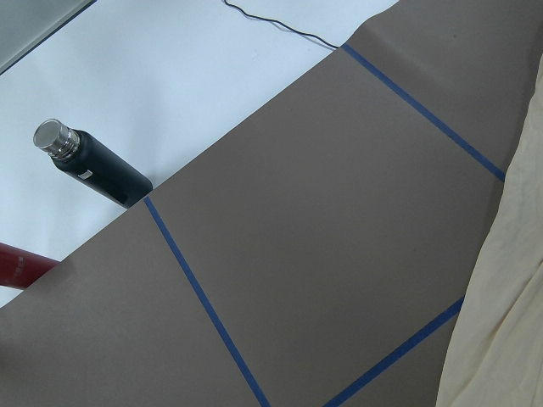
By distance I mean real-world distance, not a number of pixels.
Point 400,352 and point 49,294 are 52 centimeters apart.
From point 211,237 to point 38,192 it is 50 centimeters.
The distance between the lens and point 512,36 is 56 centimeters.
